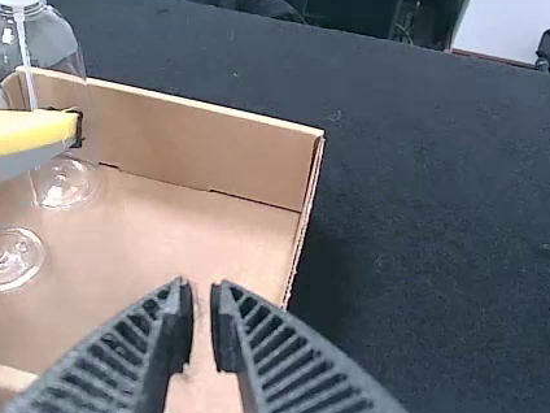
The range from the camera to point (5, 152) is 16.1 centimeters.
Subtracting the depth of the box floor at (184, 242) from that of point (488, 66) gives 13.2 centimeters.
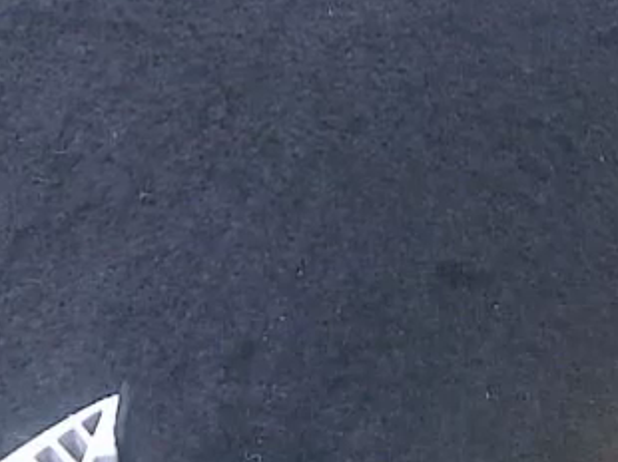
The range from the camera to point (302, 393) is 20.6 centimeters.
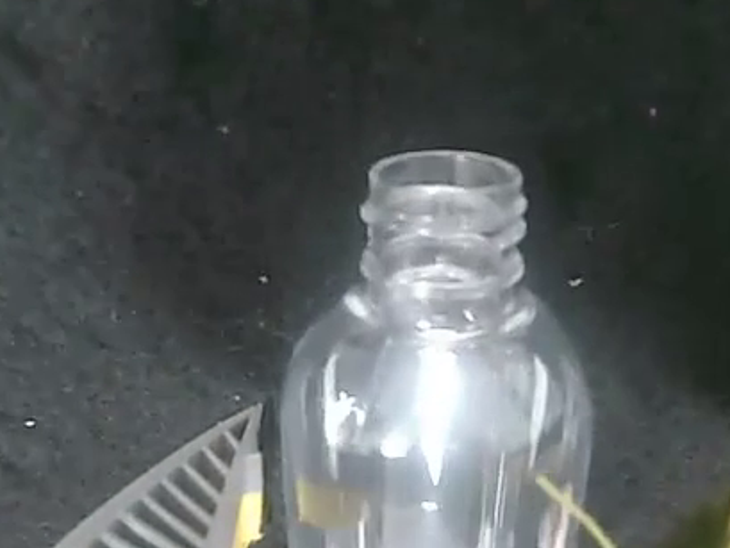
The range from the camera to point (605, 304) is 12.5 centimeters.
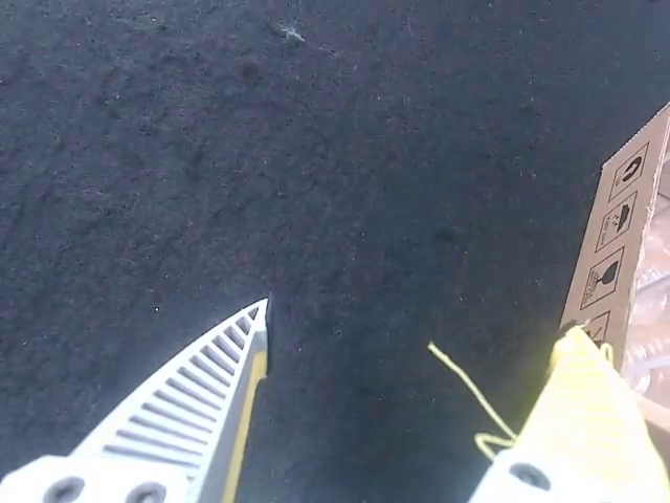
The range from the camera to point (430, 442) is 18.5 centimeters.
